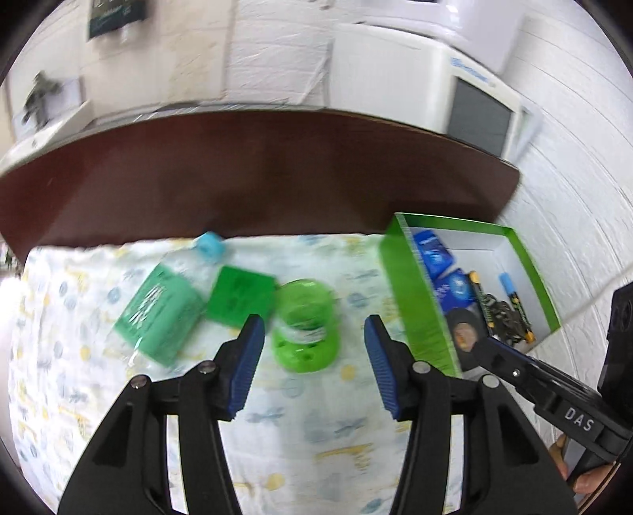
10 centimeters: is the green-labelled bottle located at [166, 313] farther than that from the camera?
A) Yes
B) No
A) Yes
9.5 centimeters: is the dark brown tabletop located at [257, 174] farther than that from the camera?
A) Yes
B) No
A) Yes
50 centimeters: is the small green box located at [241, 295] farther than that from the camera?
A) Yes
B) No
B) No
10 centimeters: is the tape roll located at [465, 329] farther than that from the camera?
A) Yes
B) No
A) Yes
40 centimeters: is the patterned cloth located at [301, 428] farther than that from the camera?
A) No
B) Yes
A) No
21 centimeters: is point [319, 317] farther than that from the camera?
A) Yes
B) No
B) No
